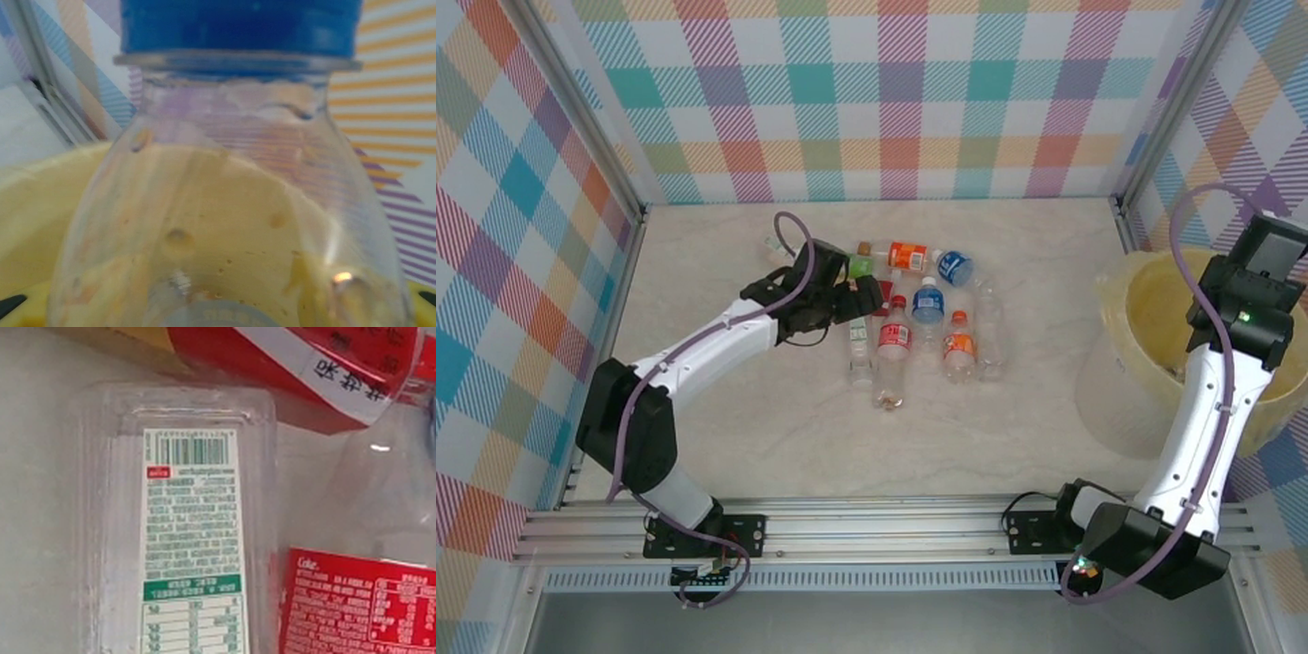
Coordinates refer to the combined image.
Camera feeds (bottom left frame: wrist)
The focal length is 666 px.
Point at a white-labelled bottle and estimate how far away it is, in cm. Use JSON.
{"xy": [176, 568], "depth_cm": 17.3}
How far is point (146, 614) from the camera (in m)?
0.169
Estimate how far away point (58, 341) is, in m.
0.224
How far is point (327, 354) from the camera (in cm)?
19.3
